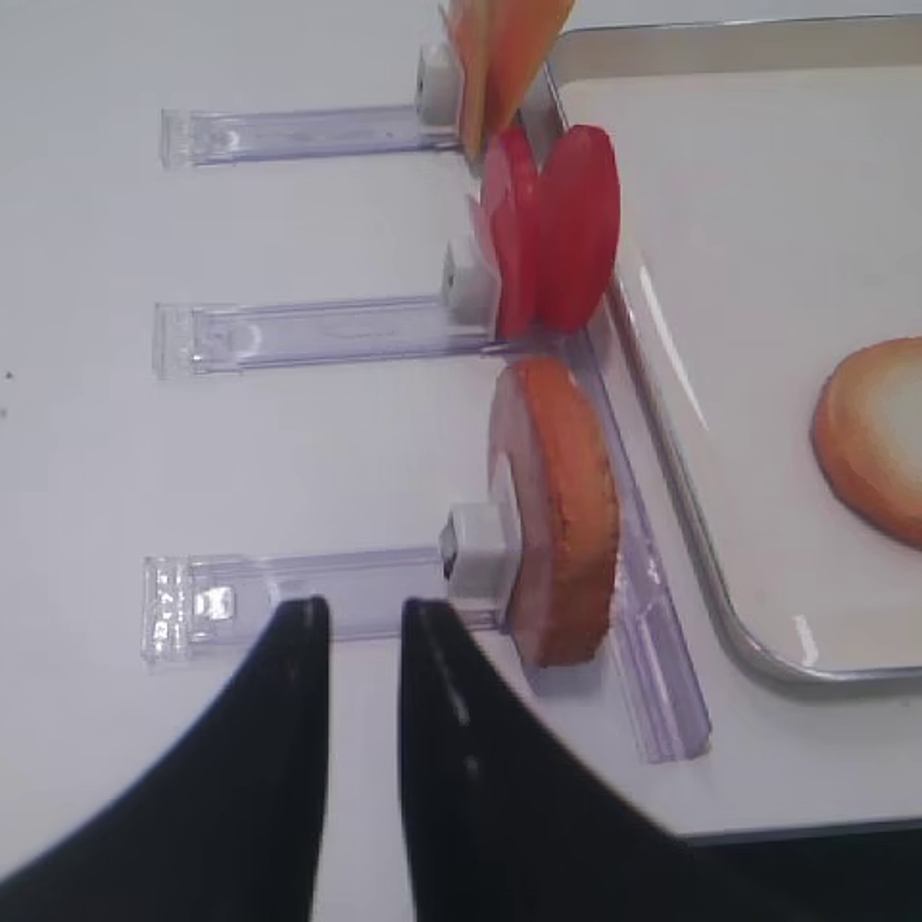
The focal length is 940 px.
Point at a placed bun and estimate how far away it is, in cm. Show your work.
Location: (905, 440)
Endpoints: (889, 340), (889, 536)
Span in pixels = 536 - 340 = 196 px
Actual span ~ 7.4 cm
Depth = focal length * actual span / span in pixels = 940 * 7.4 / 196 = 35.5 cm
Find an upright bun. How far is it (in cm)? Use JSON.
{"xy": [556, 508], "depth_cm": 25.5}
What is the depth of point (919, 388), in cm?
35.3
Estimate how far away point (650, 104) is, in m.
0.46
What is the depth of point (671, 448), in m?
0.36
